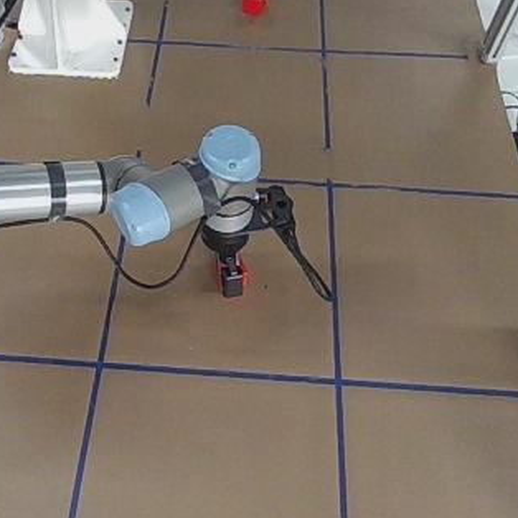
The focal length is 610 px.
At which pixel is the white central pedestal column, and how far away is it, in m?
(66, 27), 1.376 m
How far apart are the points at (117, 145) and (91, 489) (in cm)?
67.0
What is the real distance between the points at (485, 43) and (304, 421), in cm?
98.6
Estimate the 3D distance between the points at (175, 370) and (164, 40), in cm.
82.2
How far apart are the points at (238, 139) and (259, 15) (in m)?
0.865
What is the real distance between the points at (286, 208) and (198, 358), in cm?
32.0
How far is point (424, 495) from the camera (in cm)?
90.8
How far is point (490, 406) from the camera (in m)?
0.983
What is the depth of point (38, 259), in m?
1.137
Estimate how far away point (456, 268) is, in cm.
113.0
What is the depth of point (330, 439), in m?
0.956
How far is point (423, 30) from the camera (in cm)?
150.9
